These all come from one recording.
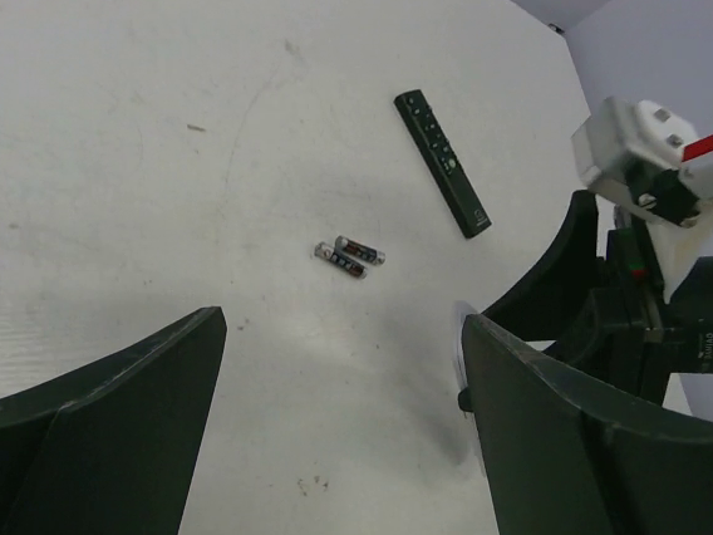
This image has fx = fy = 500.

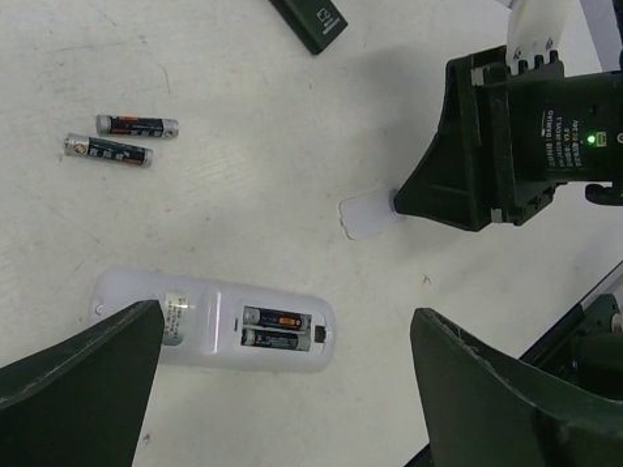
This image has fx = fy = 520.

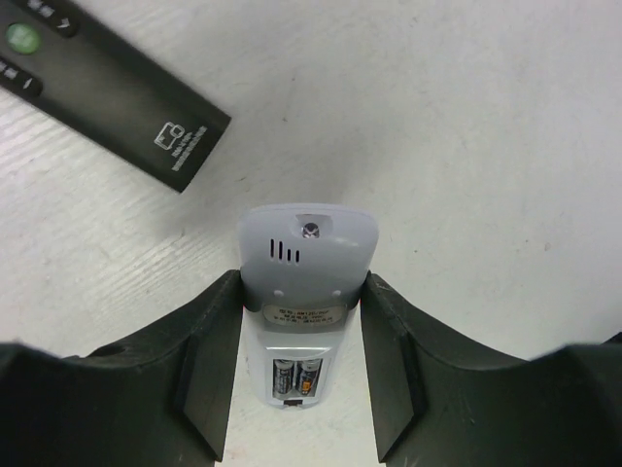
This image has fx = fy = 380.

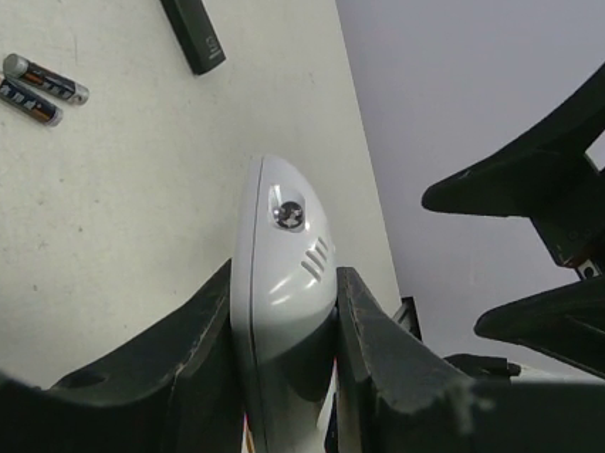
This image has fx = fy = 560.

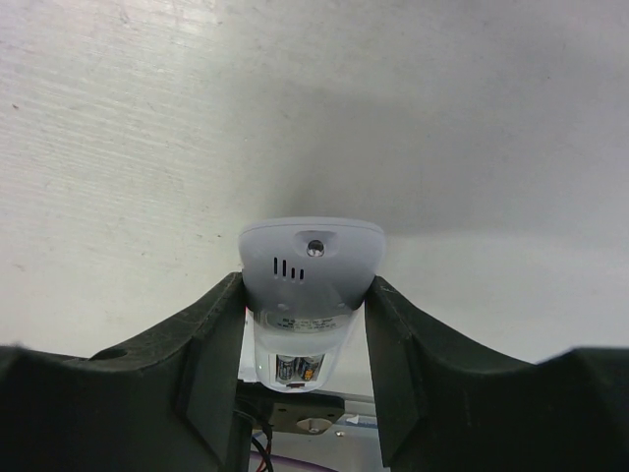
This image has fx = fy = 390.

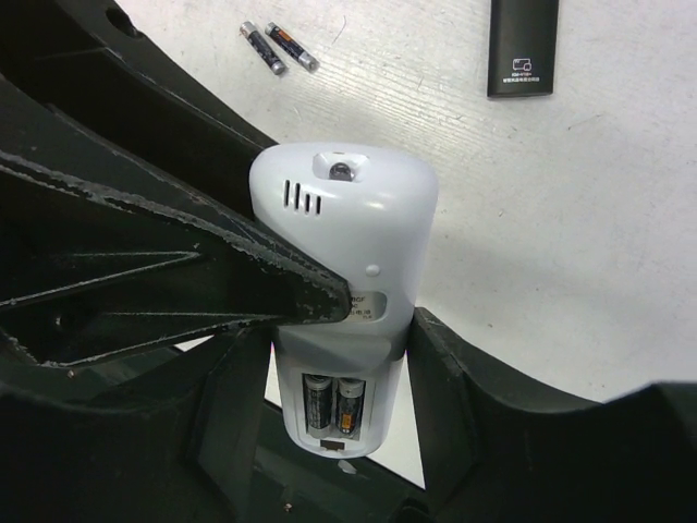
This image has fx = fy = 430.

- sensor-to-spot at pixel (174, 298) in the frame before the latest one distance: 0.200 m.
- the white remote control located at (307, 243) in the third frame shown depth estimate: 0.120 m.
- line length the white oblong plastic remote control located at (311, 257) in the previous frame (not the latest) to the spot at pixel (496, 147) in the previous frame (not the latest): 0.075 m.
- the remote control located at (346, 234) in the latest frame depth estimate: 0.095 m.
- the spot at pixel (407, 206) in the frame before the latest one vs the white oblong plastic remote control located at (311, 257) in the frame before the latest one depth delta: 0.031 m.
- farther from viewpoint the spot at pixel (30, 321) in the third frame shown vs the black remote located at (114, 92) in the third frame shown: The spot at pixel (30, 321) in the third frame shown.
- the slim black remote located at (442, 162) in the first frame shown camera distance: 0.461 m.
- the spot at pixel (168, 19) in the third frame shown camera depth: 0.148 m.
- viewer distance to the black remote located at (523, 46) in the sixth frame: 0.262 m.
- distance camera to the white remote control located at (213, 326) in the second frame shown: 0.262 m.
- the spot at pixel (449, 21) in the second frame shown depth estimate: 0.465 m.
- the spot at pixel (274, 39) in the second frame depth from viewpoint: 0.345 m.
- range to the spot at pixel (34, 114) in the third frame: 0.147 m.
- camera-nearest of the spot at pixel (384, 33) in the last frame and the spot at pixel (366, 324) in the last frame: The spot at pixel (366, 324) in the last frame.
